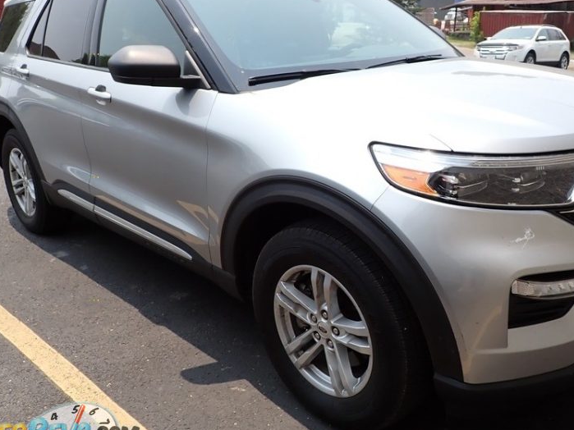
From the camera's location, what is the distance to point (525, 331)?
192 centimetres

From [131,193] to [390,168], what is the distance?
171 centimetres

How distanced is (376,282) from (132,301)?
206cm

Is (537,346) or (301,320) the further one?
(301,320)

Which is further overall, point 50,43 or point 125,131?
point 50,43

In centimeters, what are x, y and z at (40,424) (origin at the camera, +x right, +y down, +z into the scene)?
(-103, 88, 265)

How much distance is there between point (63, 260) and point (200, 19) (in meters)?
2.23

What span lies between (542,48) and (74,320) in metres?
19.2

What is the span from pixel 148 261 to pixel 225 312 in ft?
3.18

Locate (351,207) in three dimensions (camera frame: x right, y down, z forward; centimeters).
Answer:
(22, -3, 208)

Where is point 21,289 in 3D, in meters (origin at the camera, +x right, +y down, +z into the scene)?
(-1.65, 0.46, 3.90)

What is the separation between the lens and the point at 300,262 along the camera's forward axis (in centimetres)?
234

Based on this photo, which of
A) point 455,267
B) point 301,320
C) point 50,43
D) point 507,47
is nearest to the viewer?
point 455,267

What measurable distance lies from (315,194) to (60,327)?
194 cm

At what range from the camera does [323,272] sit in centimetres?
227

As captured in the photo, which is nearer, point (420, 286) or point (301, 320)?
point (420, 286)

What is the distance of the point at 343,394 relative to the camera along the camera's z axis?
2.40 meters

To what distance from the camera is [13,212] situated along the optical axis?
5.42 m

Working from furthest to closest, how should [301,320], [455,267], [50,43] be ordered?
[50,43] → [301,320] → [455,267]

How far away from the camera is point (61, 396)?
2.82 meters

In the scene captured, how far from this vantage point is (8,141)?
186 inches

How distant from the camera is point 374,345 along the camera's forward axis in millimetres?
2149

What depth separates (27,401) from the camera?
2784 mm
